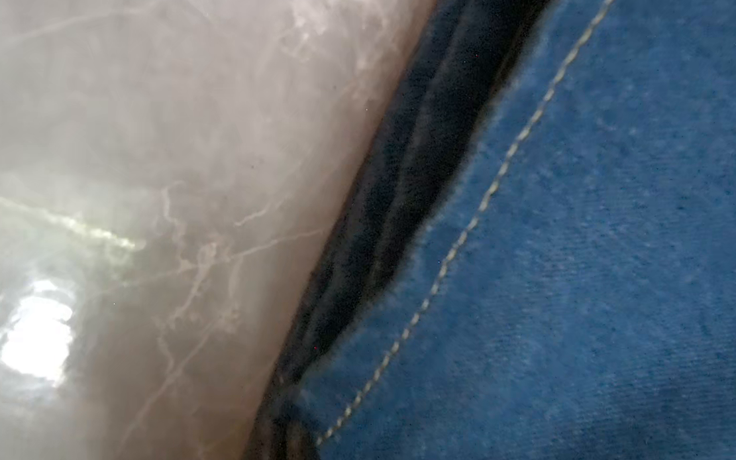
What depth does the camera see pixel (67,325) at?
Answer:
Pixel (67,325) sits about 82 mm away.
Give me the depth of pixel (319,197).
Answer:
Its depth is about 97 mm.
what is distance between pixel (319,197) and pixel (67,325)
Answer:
My estimate is 57 mm.
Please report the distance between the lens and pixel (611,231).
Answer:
Somewhere near 99 mm.
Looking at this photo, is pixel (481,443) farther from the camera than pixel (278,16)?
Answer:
yes
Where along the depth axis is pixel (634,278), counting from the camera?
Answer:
Estimated at 103 mm.
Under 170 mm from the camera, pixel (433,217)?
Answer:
yes
